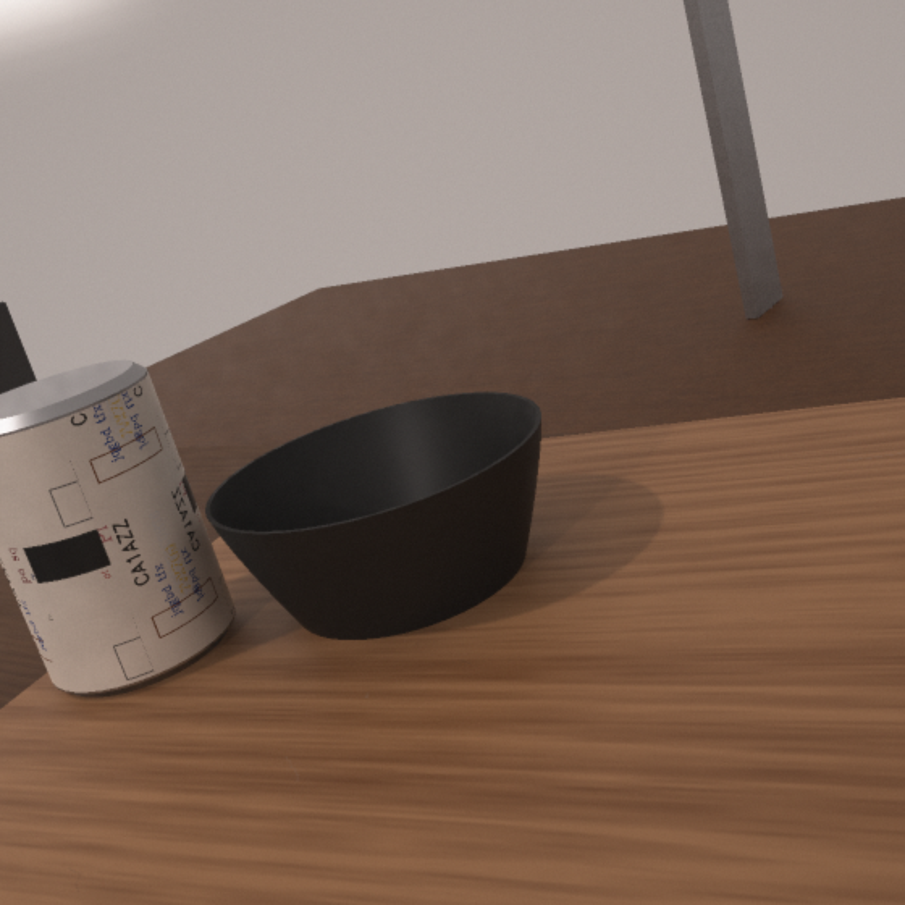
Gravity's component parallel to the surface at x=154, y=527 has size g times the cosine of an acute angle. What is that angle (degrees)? 0
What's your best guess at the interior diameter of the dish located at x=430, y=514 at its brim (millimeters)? 128
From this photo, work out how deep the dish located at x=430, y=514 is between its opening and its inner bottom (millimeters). 46
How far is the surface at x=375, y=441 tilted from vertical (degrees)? 18
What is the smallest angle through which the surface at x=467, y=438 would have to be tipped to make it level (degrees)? 70
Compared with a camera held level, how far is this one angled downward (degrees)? 18
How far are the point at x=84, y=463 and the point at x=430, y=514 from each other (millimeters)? 122
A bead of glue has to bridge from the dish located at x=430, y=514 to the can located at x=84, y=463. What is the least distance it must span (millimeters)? 5
